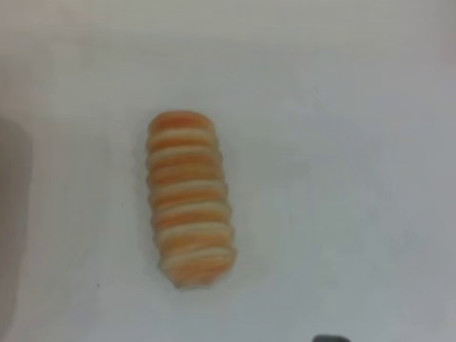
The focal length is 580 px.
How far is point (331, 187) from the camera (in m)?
0.500
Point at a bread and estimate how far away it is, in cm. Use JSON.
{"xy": [188, 191], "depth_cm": 44.4}
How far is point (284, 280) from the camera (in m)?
0.470
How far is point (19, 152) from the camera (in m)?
0.487
